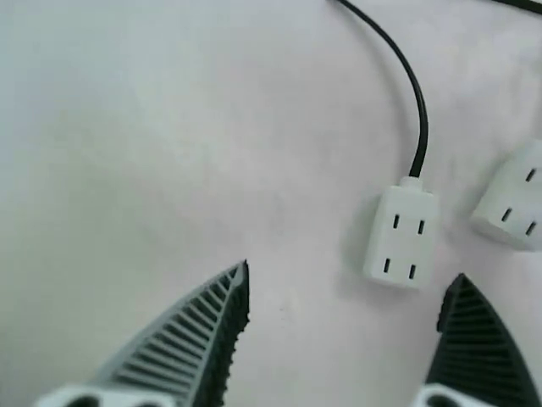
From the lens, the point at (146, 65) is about 9 in away.
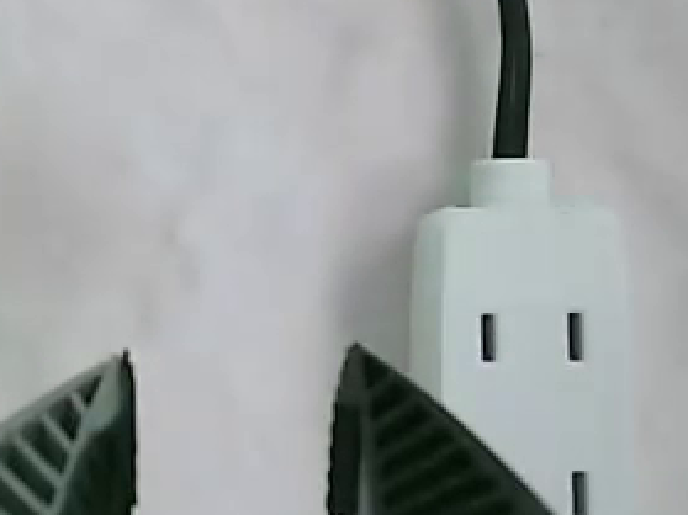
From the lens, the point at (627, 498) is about 6 in away.
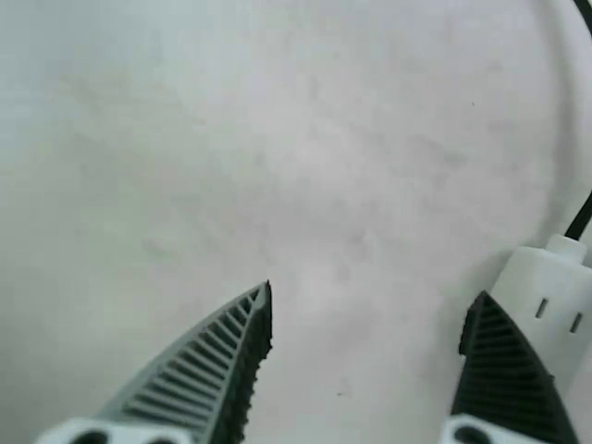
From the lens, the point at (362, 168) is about 6 in away.
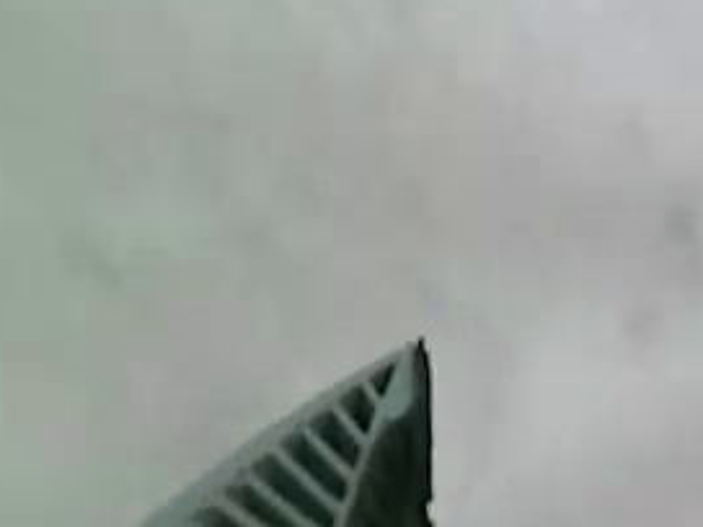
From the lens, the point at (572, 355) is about 6 in away.
